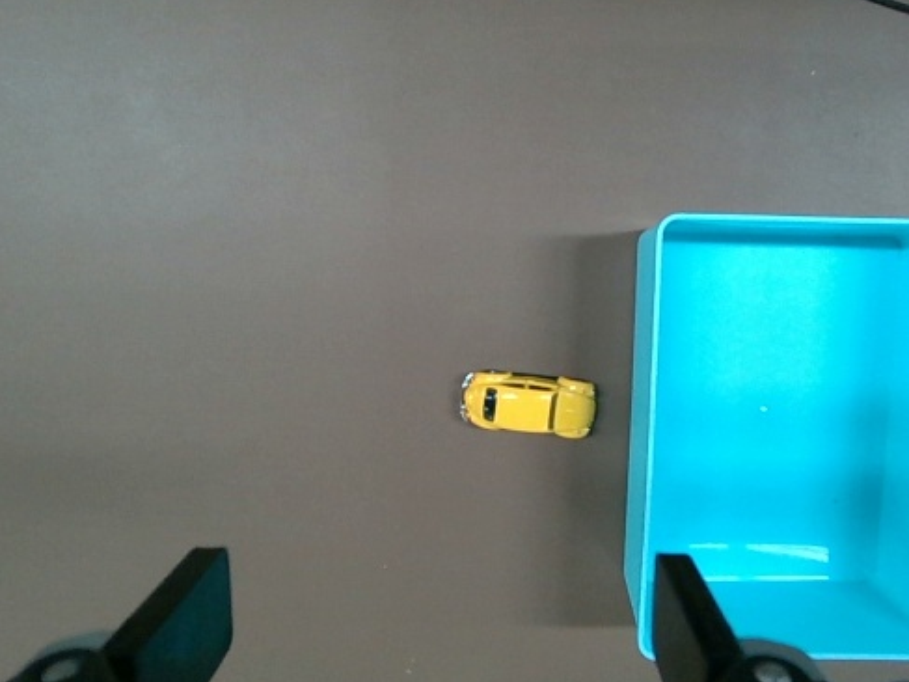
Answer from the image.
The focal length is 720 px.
- What is the remaining forward travel for the fingers to reach the bin located at (x=641, y=416)? (in mm)
- 363 millimeters
- gripper to the bin located at (x=641, y=416): go left or go right?
- right
